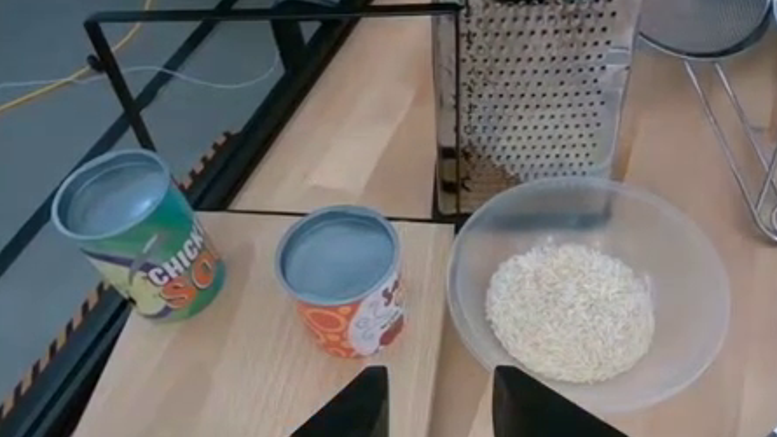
Rotating the picture 90 degrees counterclockwise, which would sit farther left, the can at (123, 212) or the box grater at (533, 48)?
the box grater

In a per-half count of items, which half's total, left or right, does the box grater at (533, 48) not add to?
left

Which way should the wrist camera pan, left or right, to bring the box grater at (533, 48) to the middle of the image?
right

If detections are sorted by top-left-origin y in ascending order, which comes first, the can at (123, 212) or the box grater at (533, 48)?
the box grater

